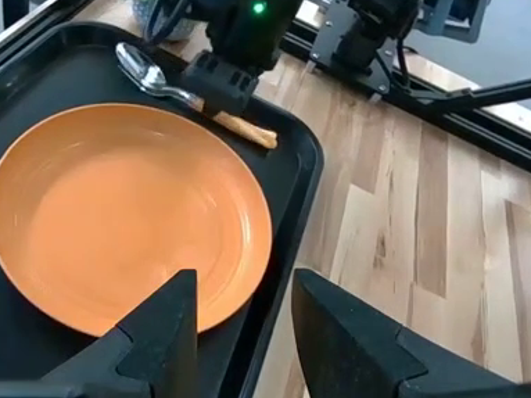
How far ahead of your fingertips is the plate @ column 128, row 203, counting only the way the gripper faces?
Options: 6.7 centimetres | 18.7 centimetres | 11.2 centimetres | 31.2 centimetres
31.2 centimetres
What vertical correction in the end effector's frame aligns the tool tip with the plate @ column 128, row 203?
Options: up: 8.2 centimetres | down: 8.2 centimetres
down: 8.2 centimetres
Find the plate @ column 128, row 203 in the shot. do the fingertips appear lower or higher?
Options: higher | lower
lower
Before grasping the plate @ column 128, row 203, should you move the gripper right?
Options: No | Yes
No
